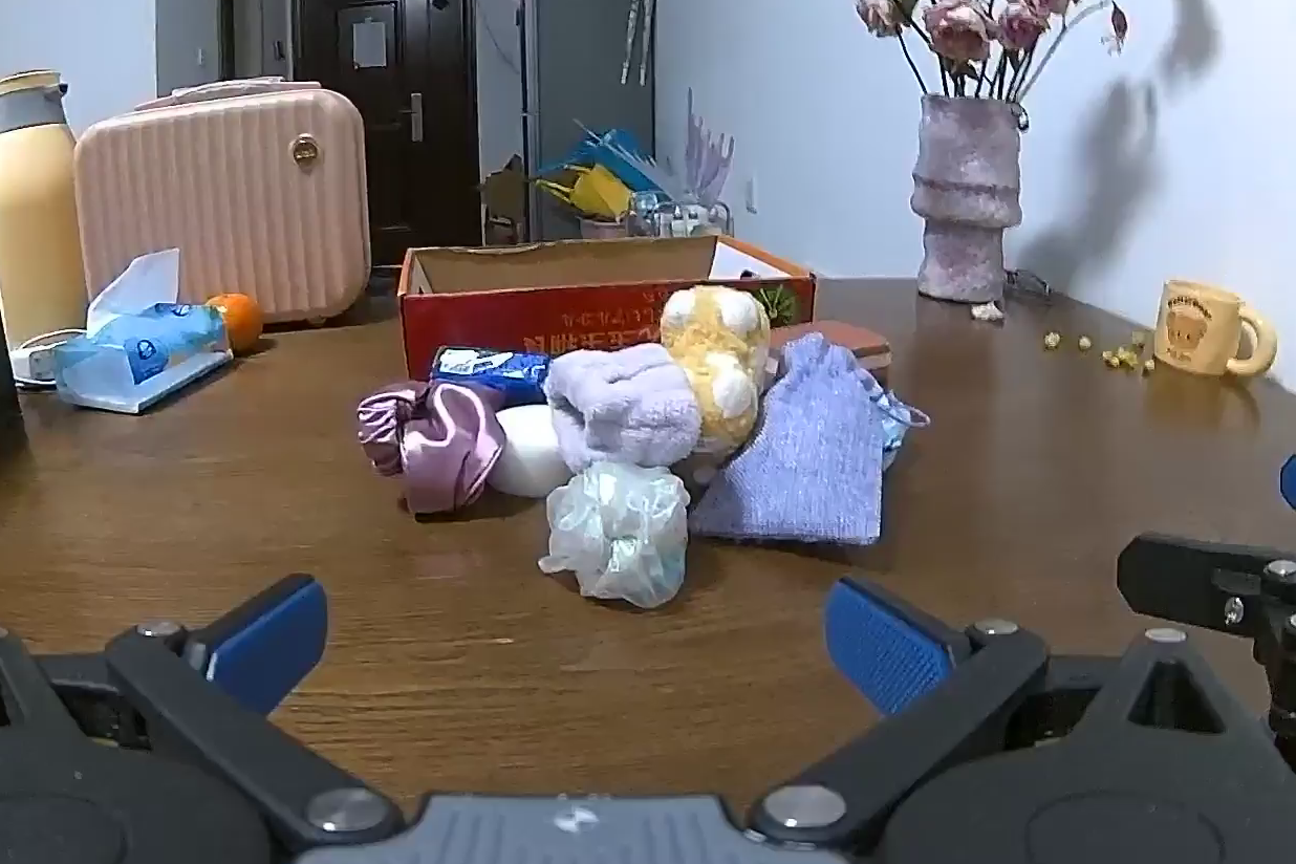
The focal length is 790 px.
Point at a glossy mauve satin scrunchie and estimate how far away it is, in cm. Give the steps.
Position in the image: (439, 438)
Edges: (363, 448), (502, 448)
Apparent size = 502 - 363 = 139 px
Real size ≈ 7.1 cm
Depth = focal length × real size / apparent size = 790 × 7.1 / 139 = 40.4 cm
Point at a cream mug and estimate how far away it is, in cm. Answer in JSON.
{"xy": [1203, 320], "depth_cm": 57.2}
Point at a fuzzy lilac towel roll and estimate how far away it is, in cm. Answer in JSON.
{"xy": [626, 405], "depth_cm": 33.7}
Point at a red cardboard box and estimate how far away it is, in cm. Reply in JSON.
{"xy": [544, 297], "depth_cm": 57.5}
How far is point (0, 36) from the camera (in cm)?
224.8
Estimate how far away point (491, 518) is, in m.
0.39
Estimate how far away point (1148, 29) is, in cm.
67.3
